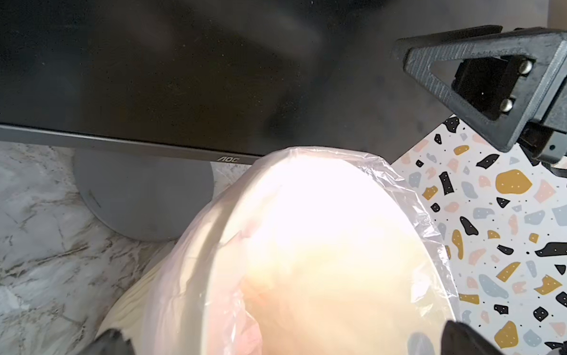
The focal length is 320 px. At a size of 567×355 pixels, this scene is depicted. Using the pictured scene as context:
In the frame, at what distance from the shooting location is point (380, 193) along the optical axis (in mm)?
293

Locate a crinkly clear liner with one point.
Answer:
[400, 186]

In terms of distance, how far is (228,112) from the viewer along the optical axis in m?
0.273

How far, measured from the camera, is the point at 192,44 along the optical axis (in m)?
0.206

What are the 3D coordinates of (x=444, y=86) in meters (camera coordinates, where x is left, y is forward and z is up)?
(-0.096, 0.186, 0.051)

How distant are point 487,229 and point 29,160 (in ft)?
2.770

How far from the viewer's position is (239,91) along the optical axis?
0.256 metres

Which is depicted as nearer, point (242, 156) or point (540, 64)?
point (540, 64)

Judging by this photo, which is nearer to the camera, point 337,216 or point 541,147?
point 541,147

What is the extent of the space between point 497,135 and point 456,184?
0.643 meters

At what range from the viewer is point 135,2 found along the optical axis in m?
0.172

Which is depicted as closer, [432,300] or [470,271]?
[432,300]

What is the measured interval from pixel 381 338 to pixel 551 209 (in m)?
0.546

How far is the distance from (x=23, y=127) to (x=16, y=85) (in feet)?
0.117

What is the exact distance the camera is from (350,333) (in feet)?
1.162

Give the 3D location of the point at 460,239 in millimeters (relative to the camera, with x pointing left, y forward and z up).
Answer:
(-421, 763, -136)

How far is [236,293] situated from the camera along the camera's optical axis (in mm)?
151

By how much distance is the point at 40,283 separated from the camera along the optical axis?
354 mm
